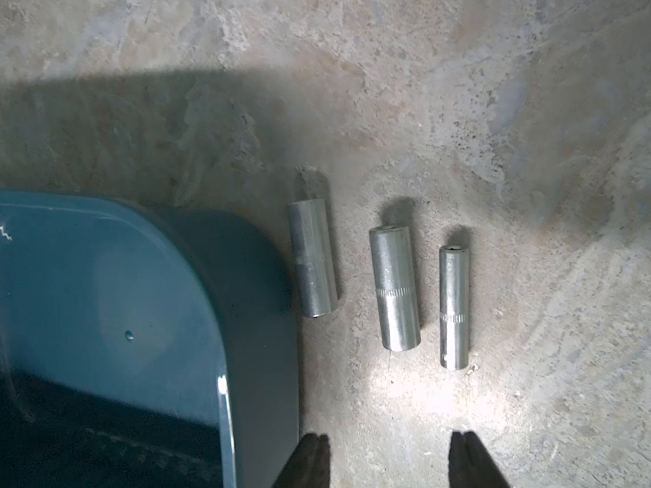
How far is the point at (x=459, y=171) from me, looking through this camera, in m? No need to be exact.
0.14 m
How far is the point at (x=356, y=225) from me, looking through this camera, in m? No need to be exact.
0.17 m
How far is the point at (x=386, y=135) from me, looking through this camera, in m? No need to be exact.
0.15 m
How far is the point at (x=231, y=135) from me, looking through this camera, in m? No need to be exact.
0.18 m
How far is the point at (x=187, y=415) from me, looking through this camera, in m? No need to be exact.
0.22 m
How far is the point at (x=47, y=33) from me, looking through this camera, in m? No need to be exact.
0.22 m
